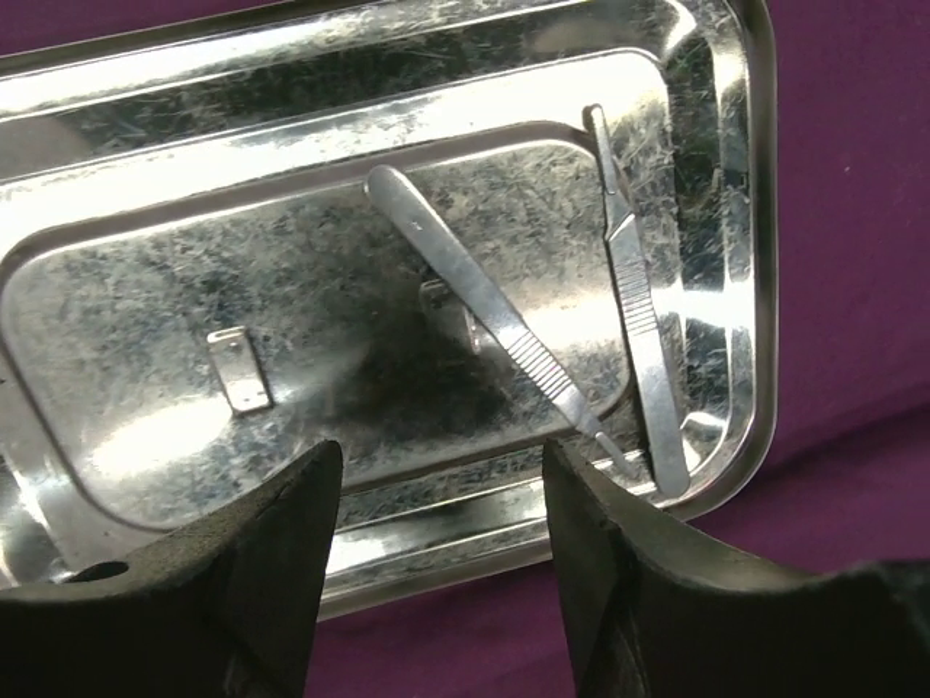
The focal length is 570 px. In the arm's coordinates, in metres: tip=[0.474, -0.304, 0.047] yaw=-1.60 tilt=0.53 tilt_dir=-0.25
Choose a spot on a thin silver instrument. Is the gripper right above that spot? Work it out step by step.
Thin silver instrument: at (393, 192)
Going straight down, the gripper lands at: (436, 410)
Gap right in the picture ≈ -0.010 m
Gap up in the picture ≈ 0.063 m
Picture right, in the arm's axes = (cos(yaw), sin(yaw)) = (cos(-1.60), sin(-1.60)) = (-0.029, -1.000)
Picture up, in the arm's axes = (-sin(yaw), cos(yaw)) = (1.000, -0.029)
Move = gap right · picture right + gap up · picture up = -0.010 · (-0.029, -1.000) + 0.063 · (1.000, -0.029) = (0.063, 0.008) m
New position = tip + move = (0.474, -0.304) + (0.063, 0.008) = (0.537, -0.296) m
Distance to move = √(0.063² + 0.008²) = 0.064 m
Lined up (within 0.02 m)? 0.064 ≥ 0.02, so no
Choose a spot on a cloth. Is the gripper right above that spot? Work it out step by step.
Cloth: at (837, 498)
Going straight down, the gripper lands at: (436, 410)
Gap right in the picture ≈ 0.147 m
Gap up in the picture ≈ -0.045 m
Picture right, in the arm's axes = (cos(yaw), sin(yaw)) = (cos(-1.60), sin(-1.60)) = (-0.029, -1.000)
Picture up, in the arm's axes = (-sin(yaw), cos(yaw)) = (1.000, -0.029)
Move = gap right · picture right + gap up · picture up = 0.147 · (-0.029, -1.000) + (-0.045) · (1.000, -0.029) = (-0.049, -0.146) m
New position = tip + move = (0.474, -0.304) + (-0.049, -0.146) = (0.425, -0.450) m
Distance to move = √((-0.049)² + (-0.146)²) = 0.154 m
Lined up (within 0.02 m)? 0.154 ≥ 0.02, so no
